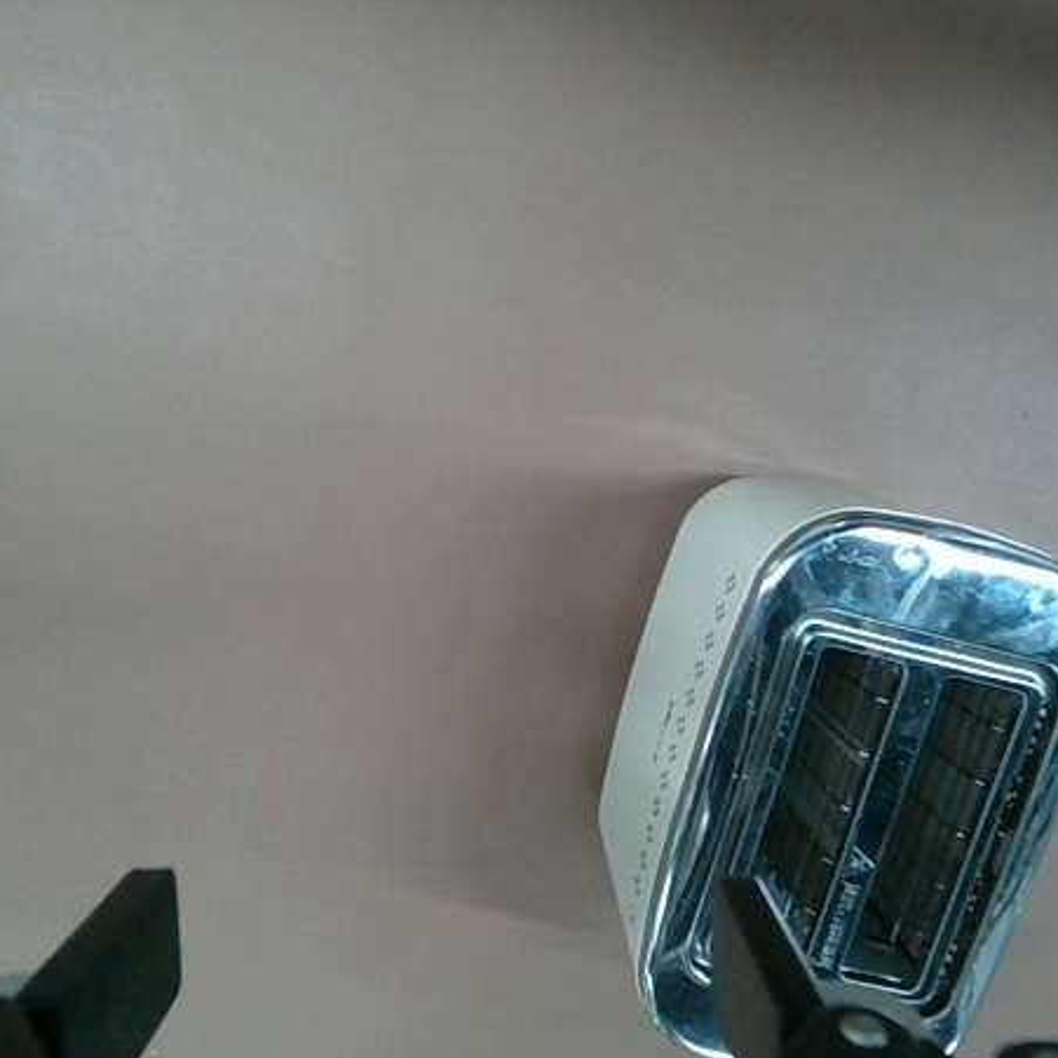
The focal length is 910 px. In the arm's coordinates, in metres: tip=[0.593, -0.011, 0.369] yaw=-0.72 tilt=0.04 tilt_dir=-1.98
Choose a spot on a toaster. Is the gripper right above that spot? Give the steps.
Toaster: at (864, 683)
Where the gripper would land: (479, 567)
Gap right in the picture: about 0.163 m
Gap up in the picture: about -0.026 m
Picture right, in the arm's axes = (cos(yaw), sin(yaw)) = (cos(-0.72), sin(-0.72)) = (0.752, -0.659)
Picture up, in the arm's axes = (-sin(yaw), cos(yaw)) = (0.659, 0.752)
Move = gap right * picture right + gap up * picture up = 0.163 * (0.752, -0.659) + (-0.026) * (0.659, 0.752) = (0.105, -0.127) m
New position = tip + move = (0.593, -0.011) + (0.105, -0.127) = (0.698, -0.138) m
Distance to move = sqrt(0.105^2 + (-0.127)^2) = 0.165 m
Lined up (within 0.02 m)? 0.165 >= 0.02, so no
